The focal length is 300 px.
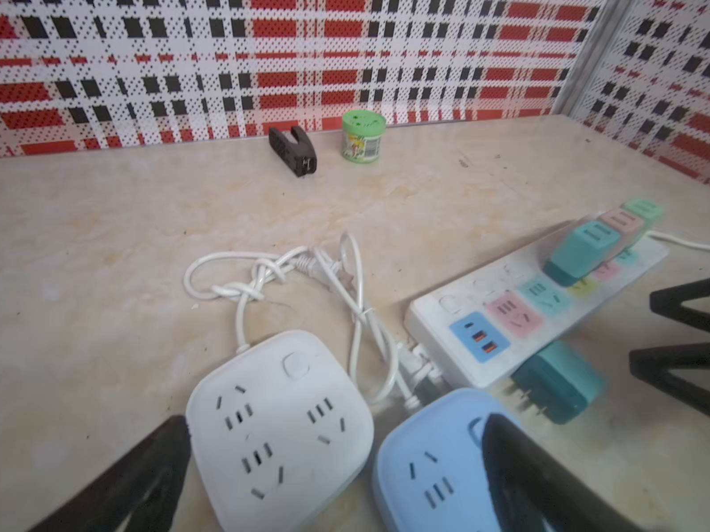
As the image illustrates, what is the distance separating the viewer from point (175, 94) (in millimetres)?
459

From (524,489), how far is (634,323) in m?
0.32

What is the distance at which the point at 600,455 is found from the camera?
220 millimetres

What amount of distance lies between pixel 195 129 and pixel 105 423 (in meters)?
0.46

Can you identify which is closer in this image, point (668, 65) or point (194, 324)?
point (194, 324)

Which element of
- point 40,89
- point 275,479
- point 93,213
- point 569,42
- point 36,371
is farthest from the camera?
point 569,42

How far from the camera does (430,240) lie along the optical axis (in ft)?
1.18

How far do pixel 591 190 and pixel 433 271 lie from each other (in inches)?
13.22

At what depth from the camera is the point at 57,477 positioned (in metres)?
0.17

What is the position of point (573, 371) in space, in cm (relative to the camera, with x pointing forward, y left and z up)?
(23.1, -15.9, -7.2)

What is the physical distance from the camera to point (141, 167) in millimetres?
399

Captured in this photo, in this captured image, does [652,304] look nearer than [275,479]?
No

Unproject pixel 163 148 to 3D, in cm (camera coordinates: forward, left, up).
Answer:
(43.9, 29.5, 16.9)

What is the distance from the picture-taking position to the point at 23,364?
0.21 meters

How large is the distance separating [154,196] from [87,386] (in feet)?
0.76

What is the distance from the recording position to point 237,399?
184mm

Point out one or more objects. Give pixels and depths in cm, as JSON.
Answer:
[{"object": "white square socket", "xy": [276, 428], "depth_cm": 17.6}, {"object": "blue socket", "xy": [432, 460], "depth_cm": 17.6}]

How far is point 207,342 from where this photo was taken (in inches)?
9.42
